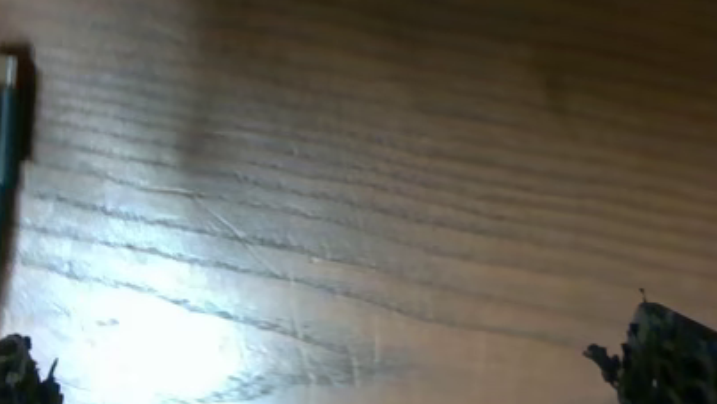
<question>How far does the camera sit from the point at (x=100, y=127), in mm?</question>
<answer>~135 millimeters</answer>
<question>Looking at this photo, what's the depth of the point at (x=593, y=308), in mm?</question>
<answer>~169 millimeters</answer>
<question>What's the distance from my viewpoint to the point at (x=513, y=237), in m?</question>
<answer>~0.159 meters</answer>
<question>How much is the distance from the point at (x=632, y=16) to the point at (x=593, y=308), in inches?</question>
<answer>~3.1 inches</answer>
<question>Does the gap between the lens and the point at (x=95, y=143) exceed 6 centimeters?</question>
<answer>yes</answer>
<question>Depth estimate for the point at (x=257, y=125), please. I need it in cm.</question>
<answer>~14.1 centimeters</answer>
